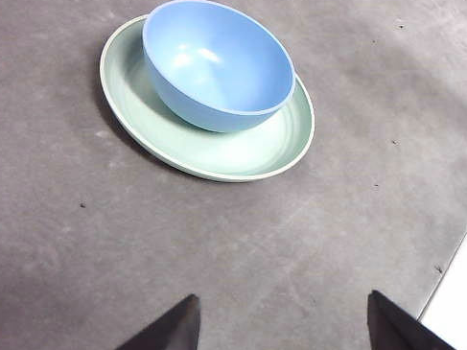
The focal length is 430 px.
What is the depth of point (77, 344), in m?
0.270
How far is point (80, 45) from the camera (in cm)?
39.7
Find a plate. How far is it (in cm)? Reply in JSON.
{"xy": [257, 152], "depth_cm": 41.7}
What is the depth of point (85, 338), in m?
0.274
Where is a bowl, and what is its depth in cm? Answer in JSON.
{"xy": [221, 71], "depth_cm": 44.4}
